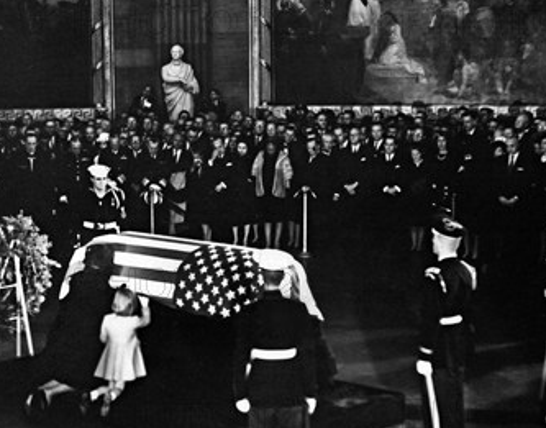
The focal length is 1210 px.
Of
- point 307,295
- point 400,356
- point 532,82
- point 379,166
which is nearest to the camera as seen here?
point 307,295

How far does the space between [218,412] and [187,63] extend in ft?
39.0

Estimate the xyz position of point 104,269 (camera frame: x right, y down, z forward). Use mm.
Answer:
(-1441, 475, 10293)

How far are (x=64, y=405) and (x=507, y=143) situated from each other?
7809 mm

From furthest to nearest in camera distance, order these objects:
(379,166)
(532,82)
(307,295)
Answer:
1. (532,82)
2. (379,166)
3. (307,295)

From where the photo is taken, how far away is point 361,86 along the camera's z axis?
66.3 ft

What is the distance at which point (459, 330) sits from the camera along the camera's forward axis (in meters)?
8.22

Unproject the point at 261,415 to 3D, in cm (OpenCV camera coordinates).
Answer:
(-7, 126, 754)

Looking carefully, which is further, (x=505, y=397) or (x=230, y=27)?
(x=230, y=27)

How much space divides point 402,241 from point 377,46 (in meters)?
4.97

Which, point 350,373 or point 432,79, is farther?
point 432,79

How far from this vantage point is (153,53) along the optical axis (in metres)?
20.7

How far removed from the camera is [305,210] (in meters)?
16.3

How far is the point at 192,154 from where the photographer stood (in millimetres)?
16682

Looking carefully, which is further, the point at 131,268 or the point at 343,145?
the point at 343,145

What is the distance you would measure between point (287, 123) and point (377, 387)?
322 inches

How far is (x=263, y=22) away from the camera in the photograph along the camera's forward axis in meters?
20.3

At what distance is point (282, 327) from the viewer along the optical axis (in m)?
7.46

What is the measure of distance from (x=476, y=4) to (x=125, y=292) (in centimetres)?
1187

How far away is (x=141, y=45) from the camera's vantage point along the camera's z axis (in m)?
20.7

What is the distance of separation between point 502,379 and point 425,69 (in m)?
10.1

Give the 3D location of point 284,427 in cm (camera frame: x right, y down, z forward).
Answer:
(7, 133, 756)

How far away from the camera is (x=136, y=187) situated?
1642 cm
